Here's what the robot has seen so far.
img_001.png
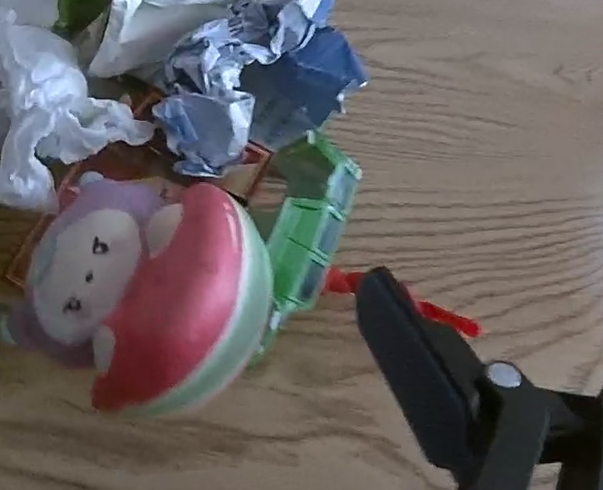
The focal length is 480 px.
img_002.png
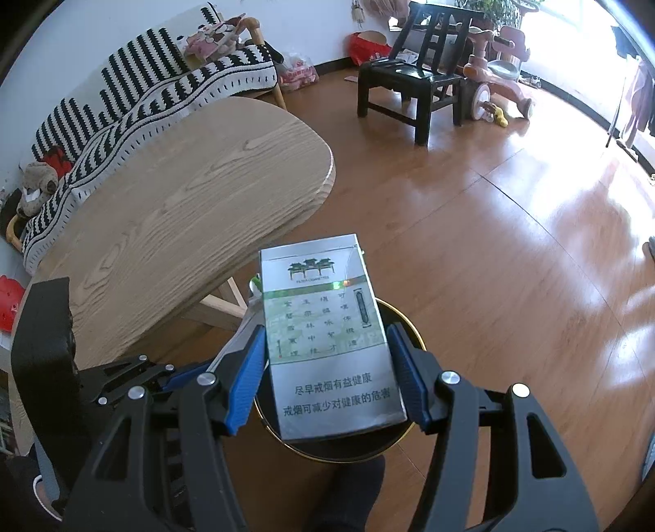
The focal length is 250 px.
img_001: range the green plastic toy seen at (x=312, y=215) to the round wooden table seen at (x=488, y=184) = 0.11 m
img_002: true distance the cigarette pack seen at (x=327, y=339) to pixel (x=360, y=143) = 1.03 m
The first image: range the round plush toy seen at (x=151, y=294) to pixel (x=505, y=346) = 0.14 m
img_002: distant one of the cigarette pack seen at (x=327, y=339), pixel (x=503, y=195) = pixel (x=503, y=195)
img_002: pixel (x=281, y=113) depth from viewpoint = 0.32 m
